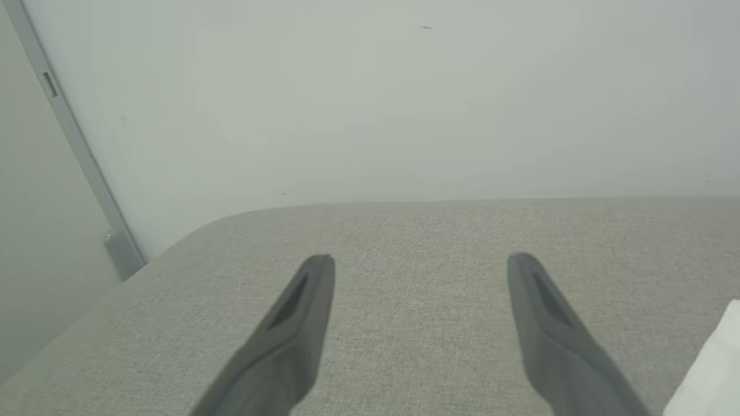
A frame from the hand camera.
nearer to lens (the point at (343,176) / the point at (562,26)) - The point at (562,26).
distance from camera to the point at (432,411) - 22.3 centimeters.
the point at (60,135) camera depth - 78.1 centimeters.
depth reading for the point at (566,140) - 58.6 centimeters.
